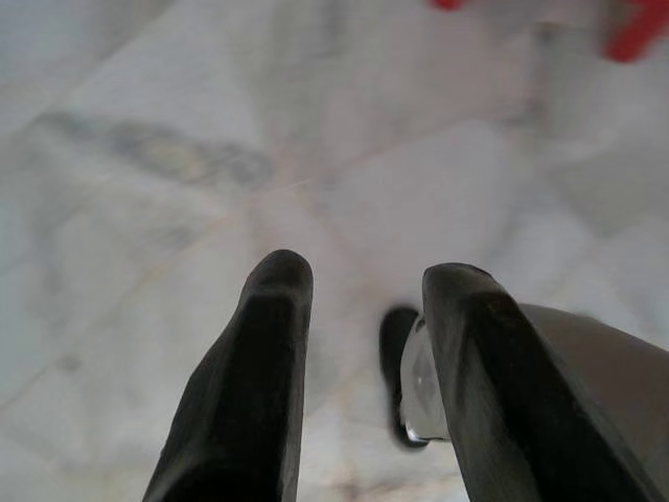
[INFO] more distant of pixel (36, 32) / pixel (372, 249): Pixel (36, 32)
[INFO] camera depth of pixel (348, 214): 631 millimetres
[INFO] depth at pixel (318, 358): 616 millimetres
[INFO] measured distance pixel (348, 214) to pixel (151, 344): 347 millimetres
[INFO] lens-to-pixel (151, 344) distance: 624 millimetres
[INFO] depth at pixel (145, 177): 645 millimetres
